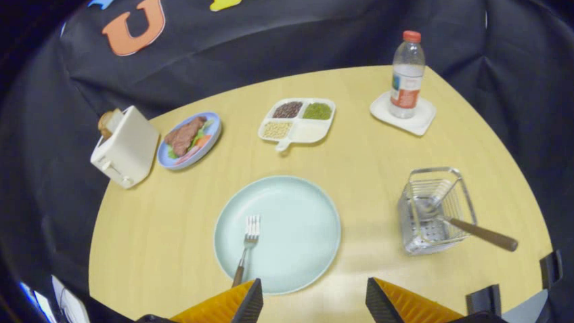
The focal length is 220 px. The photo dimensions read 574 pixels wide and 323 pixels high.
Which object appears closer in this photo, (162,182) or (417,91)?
(417,91)

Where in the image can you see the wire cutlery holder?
(436,210)

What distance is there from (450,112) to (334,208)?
42.5 centimetres

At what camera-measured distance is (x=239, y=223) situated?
349mm

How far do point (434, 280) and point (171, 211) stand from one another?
51.1 cm

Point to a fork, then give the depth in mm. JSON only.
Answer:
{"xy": [248, 242], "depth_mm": 320}

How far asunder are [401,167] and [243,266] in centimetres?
32.6

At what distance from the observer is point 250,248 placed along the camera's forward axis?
0.31 meters

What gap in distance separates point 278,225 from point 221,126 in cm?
38.3

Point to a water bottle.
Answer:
(407, 75)

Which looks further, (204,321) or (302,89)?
(302,89)

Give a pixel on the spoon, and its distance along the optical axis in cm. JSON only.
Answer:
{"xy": [467, 227], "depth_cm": 16.5}

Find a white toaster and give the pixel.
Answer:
(124, 145)

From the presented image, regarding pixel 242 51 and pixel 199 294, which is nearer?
pixel 199 294

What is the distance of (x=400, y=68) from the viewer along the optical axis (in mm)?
347

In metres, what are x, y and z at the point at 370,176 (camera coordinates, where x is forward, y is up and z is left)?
(0.358, -0.027, -0.144)

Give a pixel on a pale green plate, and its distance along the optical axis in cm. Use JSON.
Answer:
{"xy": [292, 210], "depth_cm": 34.1}

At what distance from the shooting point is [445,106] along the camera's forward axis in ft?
1.45

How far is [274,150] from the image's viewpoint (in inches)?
18.12

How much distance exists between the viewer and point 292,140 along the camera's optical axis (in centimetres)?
44.8

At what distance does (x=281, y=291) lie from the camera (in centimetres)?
24.1

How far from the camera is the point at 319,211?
325 mm

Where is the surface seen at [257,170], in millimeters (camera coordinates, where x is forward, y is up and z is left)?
(433, -19, 59)
